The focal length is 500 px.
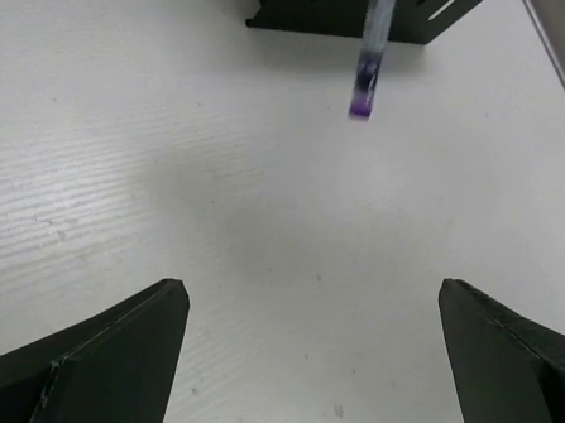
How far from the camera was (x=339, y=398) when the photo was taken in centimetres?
29.8

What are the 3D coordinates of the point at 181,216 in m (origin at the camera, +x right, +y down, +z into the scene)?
(-0.057, 0.003, 0.287)

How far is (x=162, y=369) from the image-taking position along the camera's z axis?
0.429 feet

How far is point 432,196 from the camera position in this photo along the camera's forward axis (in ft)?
1.301

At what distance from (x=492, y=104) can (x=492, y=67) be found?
0.156ft

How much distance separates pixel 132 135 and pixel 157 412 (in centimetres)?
19.4

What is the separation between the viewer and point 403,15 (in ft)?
1.301

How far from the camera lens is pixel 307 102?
361 mm

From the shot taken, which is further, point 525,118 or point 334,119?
point 525,118

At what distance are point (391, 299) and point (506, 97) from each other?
28.5 cm

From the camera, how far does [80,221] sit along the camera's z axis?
0.261 m

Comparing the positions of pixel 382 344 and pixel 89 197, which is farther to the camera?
pixel 382 344

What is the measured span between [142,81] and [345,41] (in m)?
0.177

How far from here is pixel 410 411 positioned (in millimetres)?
320

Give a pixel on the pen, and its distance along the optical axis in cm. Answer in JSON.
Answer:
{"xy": [372, 44], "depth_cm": 20.2}

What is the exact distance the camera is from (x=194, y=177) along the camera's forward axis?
0.299m

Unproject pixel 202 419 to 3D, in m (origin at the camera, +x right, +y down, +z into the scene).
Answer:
(-0.041, 0.109, 0.257)

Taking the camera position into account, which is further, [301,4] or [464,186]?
[464,186]
